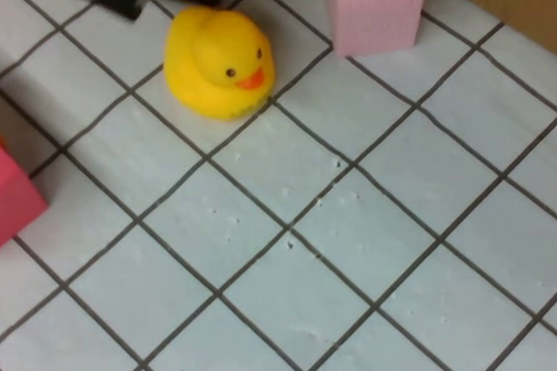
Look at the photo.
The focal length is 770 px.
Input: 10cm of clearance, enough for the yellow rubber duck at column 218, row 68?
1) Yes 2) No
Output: 1)
